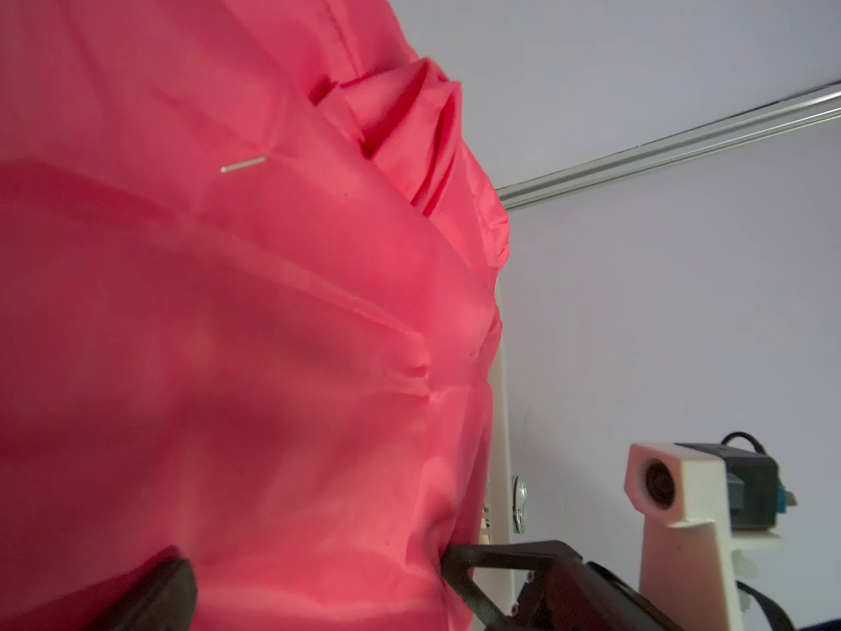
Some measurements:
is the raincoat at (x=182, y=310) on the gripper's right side no
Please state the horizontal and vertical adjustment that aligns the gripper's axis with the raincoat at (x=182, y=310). left 0.046 m and up 0.054 m
